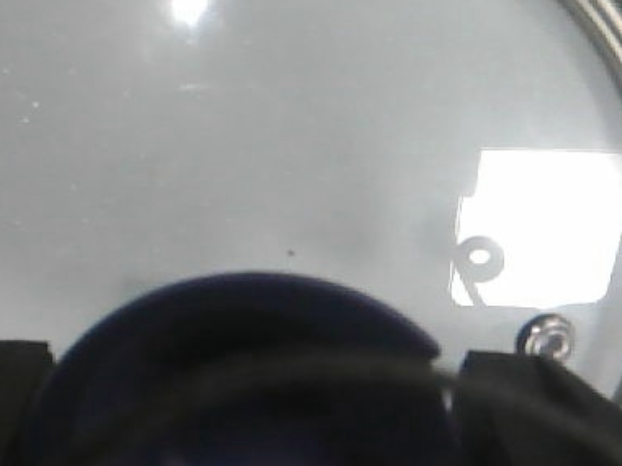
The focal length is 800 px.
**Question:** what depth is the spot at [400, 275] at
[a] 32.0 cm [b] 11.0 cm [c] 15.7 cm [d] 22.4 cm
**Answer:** [c]

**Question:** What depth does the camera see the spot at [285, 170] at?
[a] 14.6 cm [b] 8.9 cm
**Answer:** [a]

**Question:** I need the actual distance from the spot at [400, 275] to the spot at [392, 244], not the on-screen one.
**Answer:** 0.7 cm

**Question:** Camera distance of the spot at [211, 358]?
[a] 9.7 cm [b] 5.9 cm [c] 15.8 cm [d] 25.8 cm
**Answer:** [a]

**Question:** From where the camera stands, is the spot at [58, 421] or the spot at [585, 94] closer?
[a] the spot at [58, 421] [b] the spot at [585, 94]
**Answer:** [a]

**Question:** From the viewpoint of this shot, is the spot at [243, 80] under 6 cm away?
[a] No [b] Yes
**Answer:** [a]

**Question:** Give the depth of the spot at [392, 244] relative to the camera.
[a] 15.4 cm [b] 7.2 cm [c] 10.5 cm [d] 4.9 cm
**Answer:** [a]

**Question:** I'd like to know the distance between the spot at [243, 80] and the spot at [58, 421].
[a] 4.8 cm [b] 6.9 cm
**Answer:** [b]

